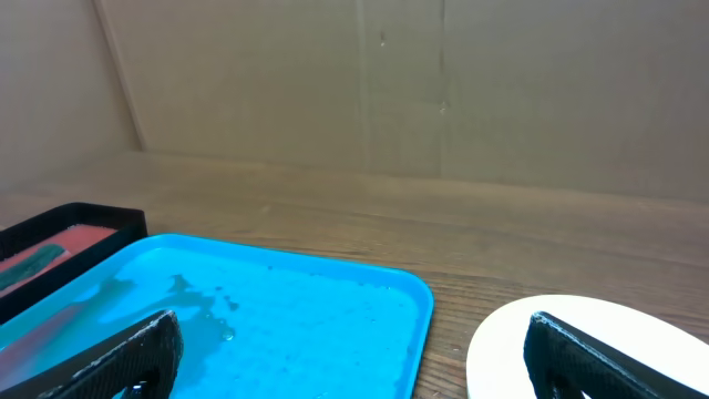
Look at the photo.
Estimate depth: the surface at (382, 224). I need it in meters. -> 0.511m
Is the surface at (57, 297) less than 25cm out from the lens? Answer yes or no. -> No
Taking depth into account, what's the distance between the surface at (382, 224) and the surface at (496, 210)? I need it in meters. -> 0.166m
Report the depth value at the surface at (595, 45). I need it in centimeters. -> 47.0cm
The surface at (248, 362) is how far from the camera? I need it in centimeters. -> 31.0cm
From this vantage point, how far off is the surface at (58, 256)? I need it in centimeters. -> 45.9cm
